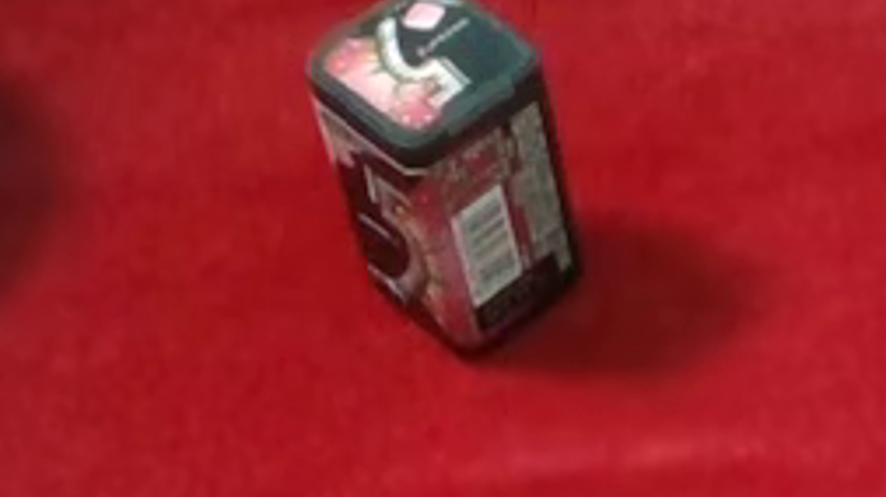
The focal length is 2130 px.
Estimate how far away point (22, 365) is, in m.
0.524
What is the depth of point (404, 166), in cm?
46.1
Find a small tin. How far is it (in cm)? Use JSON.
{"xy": [432, 96], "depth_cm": 46.5}
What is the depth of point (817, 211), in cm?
54.0
